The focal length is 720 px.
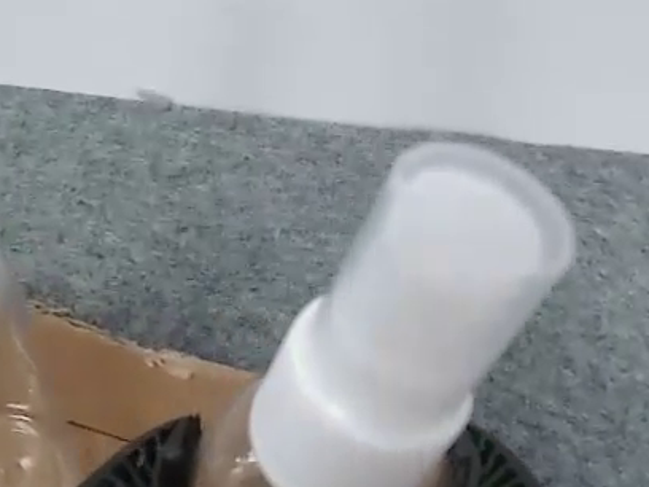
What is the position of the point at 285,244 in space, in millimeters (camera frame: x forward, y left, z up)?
(372, 20, 0)

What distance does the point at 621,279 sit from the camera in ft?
1.228

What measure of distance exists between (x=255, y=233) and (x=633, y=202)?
210 mm

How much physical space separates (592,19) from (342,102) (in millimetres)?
138

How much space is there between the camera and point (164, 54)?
0.399 meters

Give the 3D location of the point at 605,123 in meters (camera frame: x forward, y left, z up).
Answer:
(0.433, -0.165, 0.070)

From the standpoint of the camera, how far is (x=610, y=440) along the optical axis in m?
0.314

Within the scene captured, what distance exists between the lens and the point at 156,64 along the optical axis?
1.319ft

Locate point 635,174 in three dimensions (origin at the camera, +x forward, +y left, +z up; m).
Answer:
(0.415, -0.176, 0.039)

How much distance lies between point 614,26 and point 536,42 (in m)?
0.039

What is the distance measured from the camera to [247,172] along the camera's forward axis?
1.308 feet

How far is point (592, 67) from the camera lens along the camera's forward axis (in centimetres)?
40.6

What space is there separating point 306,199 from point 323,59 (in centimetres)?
7.8

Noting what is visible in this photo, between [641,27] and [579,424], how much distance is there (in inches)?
8.31

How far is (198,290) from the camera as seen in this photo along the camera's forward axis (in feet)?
1.143

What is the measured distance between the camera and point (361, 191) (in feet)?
1.328

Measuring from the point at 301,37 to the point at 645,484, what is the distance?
0.274 meters

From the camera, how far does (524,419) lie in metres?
0.315
